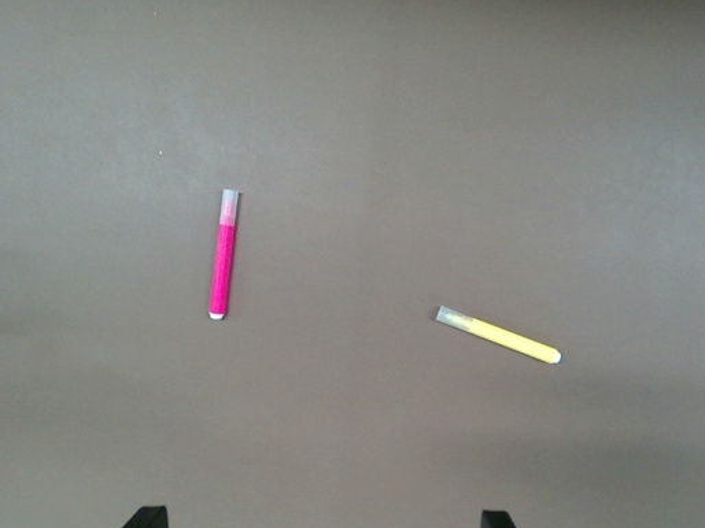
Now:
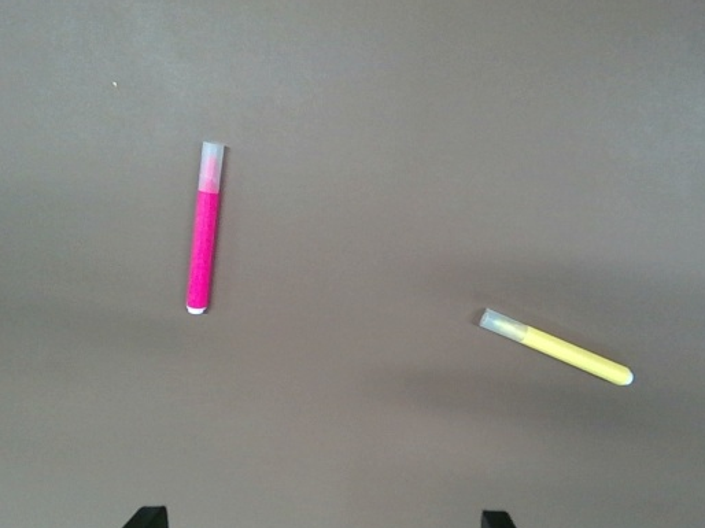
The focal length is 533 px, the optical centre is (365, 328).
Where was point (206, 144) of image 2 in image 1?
[225, 191]
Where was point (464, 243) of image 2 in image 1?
[419, 256]
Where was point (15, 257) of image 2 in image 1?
[81, 281]
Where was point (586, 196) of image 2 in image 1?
[507, 217]
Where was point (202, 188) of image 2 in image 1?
[222, 222]
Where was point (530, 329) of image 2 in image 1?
[474, 320]
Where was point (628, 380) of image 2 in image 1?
[557, 359]
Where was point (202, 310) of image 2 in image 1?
[221, 316]
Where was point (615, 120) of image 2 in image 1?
[521, 161]
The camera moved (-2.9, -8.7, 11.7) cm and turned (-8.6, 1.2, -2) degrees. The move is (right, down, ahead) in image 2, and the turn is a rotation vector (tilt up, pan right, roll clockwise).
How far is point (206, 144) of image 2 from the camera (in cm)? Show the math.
In image 1: (225, 191)
Lens distortion: small
With the camera's turn undone = (225, 191) rotated by (8.6, -1.2, 2) degrees = (212, 95)
Shift in y = 95 − 144 = -49 px
Pixels from centre = 95 − 328 = -233 px
Depth = (focal length × move down − pixels from centre × move ahead) / shift = (533 × (-8.7) − (-233) × 11.7) / (-49) = (-4637.1 − (-2726.1)) / (-49) = -1911 / (-49) = 39.0 cm
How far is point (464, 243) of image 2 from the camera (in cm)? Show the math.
In image 1: (419, 256)
Lens distortion: small
With the camera's turn undone = (419, 256) rotated by (8.6, -1.2, 2) degrees = (413, 174)
Shift in y = 174 − 243 = -69 px
Pixels from centre = 174 − 328 = -154 px
Depth = (focal length × move down − pixels from centre × move ahead) / shift = (533 × (-8.7) − (-154) × 11.7) / (-69) = (-4637.1 − (-1801.8)) / (-69) = -2835.3 / (-69) = 41.1 cm
